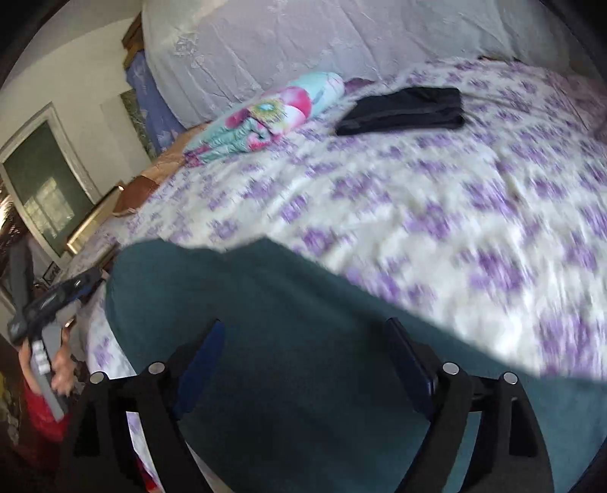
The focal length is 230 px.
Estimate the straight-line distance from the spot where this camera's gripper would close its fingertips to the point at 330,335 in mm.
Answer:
16

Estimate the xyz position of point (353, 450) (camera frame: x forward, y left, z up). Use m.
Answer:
(0.084, -0.024, -0.093)

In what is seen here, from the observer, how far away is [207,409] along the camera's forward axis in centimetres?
12.3

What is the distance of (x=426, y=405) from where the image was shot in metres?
0.060

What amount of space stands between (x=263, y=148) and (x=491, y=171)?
44.6cm

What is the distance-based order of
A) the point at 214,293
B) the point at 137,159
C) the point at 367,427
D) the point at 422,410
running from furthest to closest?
the point at 137,159
the point at 214,293
the point at 367,427
the point at 422,410

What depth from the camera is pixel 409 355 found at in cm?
8.0

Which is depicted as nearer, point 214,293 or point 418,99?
point 214,293

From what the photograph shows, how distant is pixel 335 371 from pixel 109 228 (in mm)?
965

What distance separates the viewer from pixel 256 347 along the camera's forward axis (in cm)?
14.5

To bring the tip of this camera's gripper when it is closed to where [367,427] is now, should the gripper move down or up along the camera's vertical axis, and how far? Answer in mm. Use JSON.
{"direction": "down", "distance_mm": 47}

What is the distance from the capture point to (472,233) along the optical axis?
0.503 feet

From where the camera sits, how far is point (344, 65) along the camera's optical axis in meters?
0.581

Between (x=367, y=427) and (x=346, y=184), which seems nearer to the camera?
(x=367, y=427)

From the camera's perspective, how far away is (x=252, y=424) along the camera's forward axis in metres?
0.110

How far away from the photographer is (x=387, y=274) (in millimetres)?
160

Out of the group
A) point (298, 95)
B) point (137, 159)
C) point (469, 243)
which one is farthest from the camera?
point (137, 159)

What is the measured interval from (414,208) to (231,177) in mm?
334

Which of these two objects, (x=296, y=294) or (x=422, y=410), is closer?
(x=422, y=410)

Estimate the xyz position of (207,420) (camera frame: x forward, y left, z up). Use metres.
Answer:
(0.118, 0.064, -0.106)

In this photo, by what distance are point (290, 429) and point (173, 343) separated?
134 millimetres

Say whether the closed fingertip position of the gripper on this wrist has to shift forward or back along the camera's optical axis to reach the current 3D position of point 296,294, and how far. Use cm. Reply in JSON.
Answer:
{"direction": "forward", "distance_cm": 3.1}

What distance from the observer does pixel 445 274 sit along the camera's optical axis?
0.461ft

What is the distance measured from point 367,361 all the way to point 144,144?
6.506 feet

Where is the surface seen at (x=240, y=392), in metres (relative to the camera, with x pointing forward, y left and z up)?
(0.128, 0.041, -0.085)

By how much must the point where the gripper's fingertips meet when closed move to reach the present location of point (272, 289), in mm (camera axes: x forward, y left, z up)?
(42, 25, 14)

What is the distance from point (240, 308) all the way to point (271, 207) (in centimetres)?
16.0
